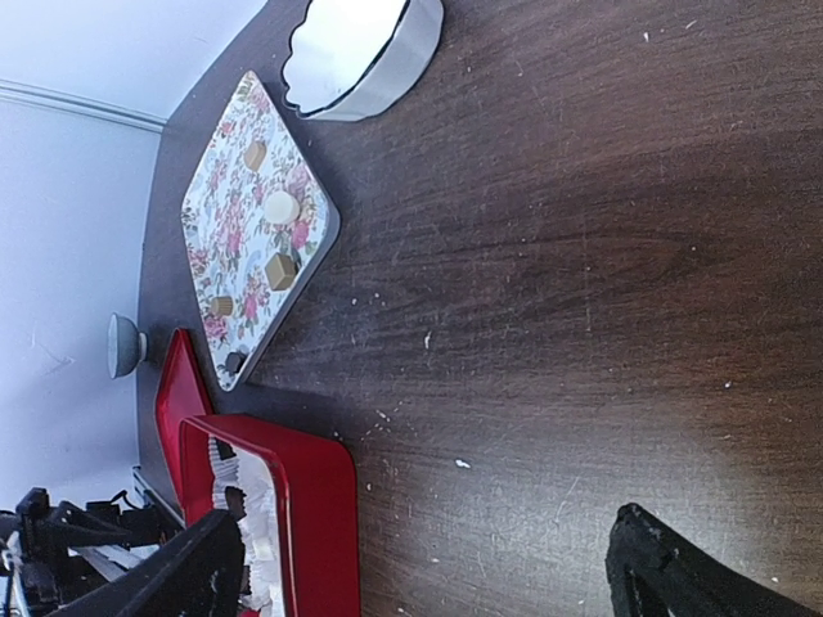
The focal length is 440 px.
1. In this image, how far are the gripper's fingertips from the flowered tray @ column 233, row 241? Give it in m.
0.388 m.
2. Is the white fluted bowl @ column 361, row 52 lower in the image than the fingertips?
No.
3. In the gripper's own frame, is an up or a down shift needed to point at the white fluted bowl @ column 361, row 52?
Up.
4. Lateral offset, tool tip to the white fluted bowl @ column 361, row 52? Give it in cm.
4.5 cm to the left.
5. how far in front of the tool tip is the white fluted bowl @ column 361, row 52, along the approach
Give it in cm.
28.6 cm.
